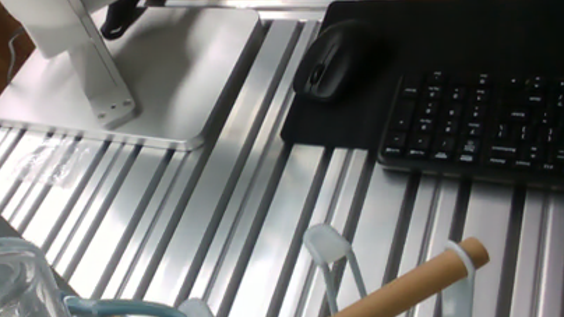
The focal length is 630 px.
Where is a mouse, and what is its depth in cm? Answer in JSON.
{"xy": [335, 66], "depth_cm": 60.1}
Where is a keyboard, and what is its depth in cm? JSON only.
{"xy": [540, 133], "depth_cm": 50.1}
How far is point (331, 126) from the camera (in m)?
0.594
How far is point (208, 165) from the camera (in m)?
0.611
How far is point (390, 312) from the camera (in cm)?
28.0
